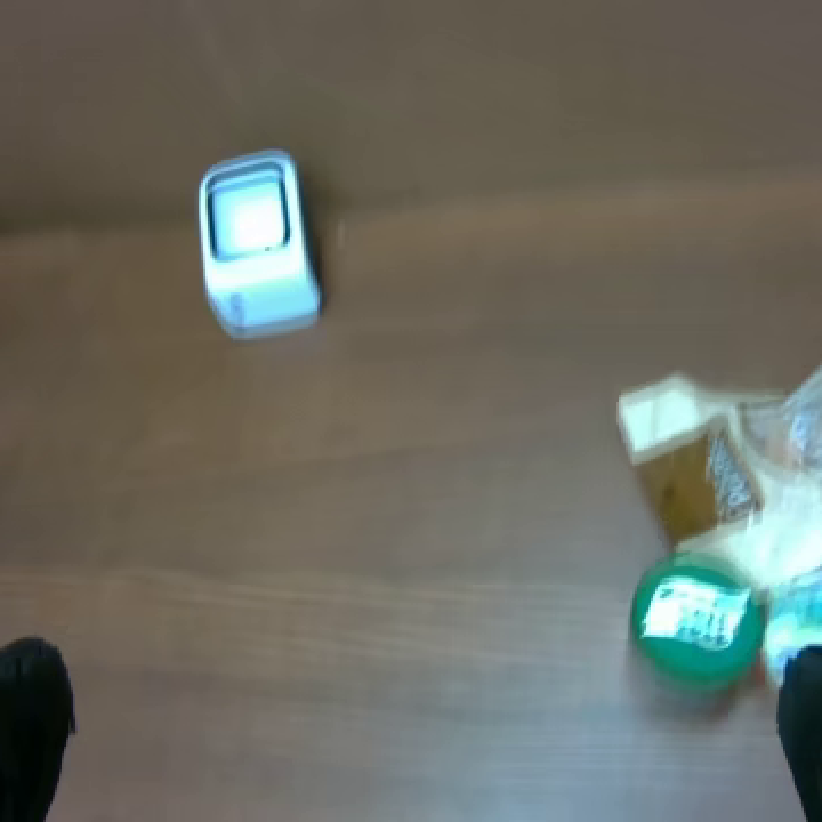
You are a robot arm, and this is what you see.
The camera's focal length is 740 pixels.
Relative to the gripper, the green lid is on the right.
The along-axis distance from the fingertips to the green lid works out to 9.1 in.
